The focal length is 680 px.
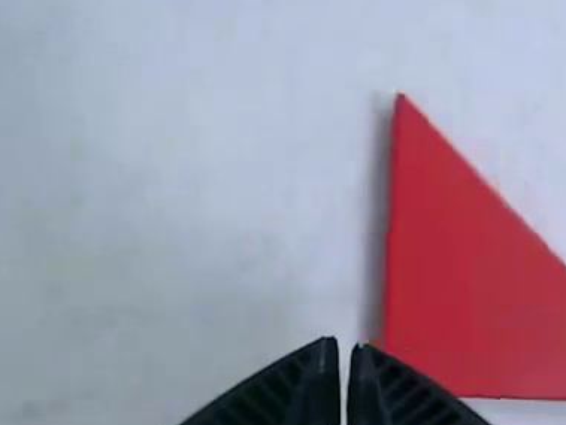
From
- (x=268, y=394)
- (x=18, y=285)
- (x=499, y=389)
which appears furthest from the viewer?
(x=18, y=285)

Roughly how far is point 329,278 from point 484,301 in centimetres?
3.6

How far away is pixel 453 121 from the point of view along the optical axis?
0.16 metres

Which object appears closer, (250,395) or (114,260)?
(250,395)

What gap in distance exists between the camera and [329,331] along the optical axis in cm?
15.6

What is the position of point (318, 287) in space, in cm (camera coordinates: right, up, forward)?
(0.8, -1.7, 15.7)

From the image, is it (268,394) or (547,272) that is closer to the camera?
(268,394)

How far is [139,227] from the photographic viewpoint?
0.543ft

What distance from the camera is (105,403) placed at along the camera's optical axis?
16.2 cm

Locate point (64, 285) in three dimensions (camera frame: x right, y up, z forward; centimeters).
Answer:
(-5.1, -1.8, 16.7)

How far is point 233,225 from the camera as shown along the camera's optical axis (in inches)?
6.38

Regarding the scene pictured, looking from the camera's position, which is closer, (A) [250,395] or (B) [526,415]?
(A) [250,395]

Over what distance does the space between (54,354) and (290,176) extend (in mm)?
70

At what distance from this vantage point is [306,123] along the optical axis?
0.532 feet

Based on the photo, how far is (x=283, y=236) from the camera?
0.525 ft

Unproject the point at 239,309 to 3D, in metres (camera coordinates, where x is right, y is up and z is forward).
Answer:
(-0.010, -0.023, 0.160)

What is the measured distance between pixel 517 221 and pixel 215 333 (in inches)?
2.93

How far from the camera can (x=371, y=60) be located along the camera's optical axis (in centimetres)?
16.2

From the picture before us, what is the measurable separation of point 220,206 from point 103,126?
0.03 m

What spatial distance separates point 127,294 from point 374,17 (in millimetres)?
88

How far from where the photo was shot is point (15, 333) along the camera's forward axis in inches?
6.58

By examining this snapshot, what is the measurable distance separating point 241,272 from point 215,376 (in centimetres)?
2.5

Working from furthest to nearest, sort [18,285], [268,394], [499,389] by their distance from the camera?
[18,285] → [499,389] → [268,394]
